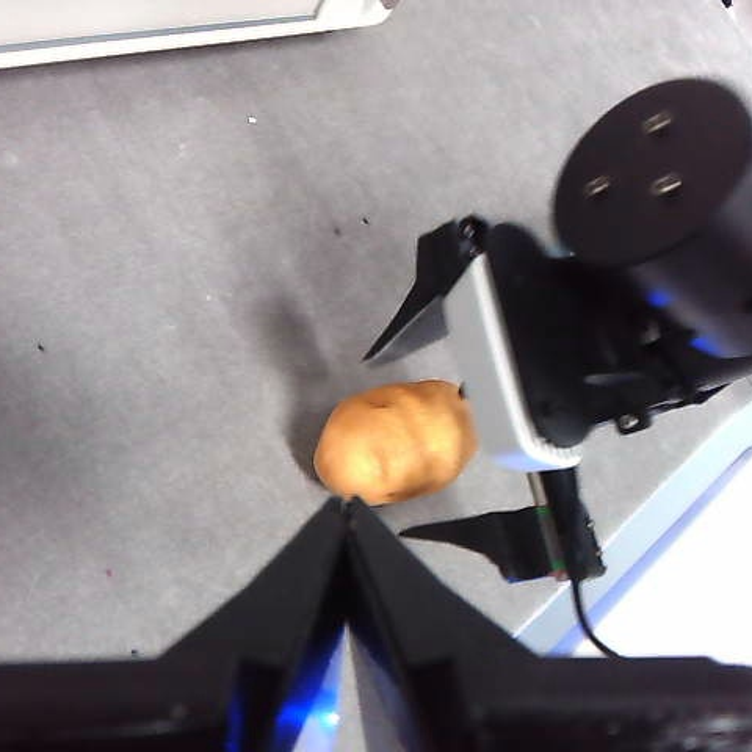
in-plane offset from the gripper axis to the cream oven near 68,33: Left 14.0 cm, up 10.7 cm.
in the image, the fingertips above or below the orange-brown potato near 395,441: Below.
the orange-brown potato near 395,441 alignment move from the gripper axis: Right 2.4 cm, down 7.9 cm.
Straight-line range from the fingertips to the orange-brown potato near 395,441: 22.3 cm.
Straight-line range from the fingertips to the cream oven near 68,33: 34.2 cm.
